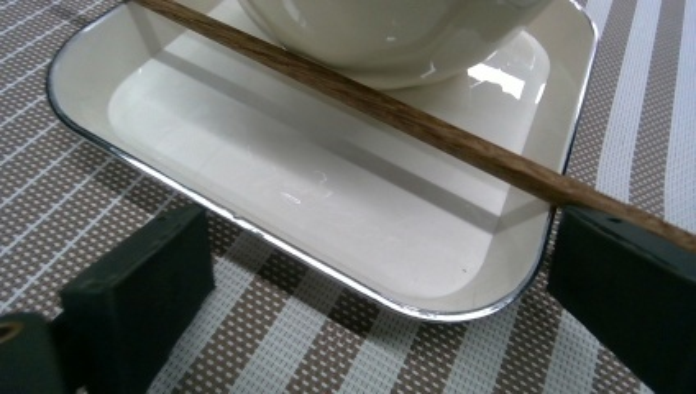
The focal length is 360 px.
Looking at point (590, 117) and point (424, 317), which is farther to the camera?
point (590, 117)

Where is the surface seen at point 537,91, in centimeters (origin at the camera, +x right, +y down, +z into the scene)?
(7.5, -4.1, 13.9)

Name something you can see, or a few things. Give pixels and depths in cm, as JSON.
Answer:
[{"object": "cream tray", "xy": [271, 181], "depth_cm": 11.1}, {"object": "striped mat", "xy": [74, 148], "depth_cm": 11.4}, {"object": "brown wooden chopstick", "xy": [411, 123], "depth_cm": 9.7}]

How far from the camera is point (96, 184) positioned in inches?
4.27

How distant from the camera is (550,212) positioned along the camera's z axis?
3.74 inches

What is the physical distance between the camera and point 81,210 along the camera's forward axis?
104 millimetres

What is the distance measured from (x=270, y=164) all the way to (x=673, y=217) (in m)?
0.134

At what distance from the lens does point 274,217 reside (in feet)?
0.347

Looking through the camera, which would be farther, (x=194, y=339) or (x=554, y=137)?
(x=554, y=137)

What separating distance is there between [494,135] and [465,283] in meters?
0.057

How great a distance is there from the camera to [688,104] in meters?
0.147

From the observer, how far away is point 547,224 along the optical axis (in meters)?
0.090

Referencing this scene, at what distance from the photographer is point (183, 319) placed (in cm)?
7.3

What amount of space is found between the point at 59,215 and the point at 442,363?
0.378ft

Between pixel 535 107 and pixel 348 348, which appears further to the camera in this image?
pixel 535 107

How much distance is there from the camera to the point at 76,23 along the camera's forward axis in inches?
5.56

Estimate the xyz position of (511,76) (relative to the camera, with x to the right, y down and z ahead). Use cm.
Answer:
(6.6, -4.8, 14.2)
